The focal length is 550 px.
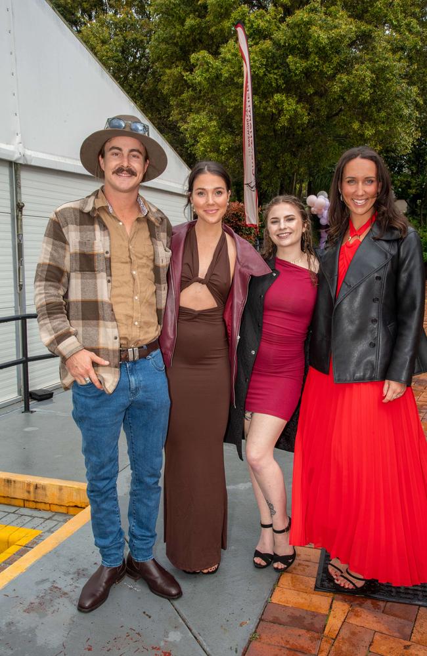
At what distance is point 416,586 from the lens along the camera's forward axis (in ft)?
9.12

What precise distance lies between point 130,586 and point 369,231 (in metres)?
2.12

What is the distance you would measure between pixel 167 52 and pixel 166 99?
352cm

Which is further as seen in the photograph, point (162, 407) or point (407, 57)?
point (407, 57)

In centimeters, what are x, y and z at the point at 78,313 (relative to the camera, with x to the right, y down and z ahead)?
(-60, -6, 244)

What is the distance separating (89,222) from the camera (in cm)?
246

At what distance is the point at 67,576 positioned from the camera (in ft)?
9.27

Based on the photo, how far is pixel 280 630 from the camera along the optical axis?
2.43m

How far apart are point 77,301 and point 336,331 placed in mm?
1229

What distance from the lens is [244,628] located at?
8.01 ft

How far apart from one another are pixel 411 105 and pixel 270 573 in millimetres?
15621

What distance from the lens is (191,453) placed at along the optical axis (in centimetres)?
279

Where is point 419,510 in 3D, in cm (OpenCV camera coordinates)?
(100, 88, 264)

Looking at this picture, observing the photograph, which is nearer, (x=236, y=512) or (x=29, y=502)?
(x=236, y=512)

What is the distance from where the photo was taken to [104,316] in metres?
2.43

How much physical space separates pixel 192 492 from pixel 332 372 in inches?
37.1

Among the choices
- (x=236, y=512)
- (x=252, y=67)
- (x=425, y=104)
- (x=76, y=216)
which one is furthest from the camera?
(x=425, y=104)

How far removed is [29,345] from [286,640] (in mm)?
5337

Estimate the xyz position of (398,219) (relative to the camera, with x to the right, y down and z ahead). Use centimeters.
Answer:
(89, -52, 264)

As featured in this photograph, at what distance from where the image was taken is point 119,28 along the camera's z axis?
1991cm

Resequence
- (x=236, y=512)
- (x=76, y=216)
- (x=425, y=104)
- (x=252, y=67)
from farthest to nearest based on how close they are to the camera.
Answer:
(x=425, y=104) → (x=252, y=67) → (x=236, y=512) → (x=76, y=216)

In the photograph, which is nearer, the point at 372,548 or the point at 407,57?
the point at 372,548

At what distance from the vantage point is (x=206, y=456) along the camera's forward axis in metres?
2.81
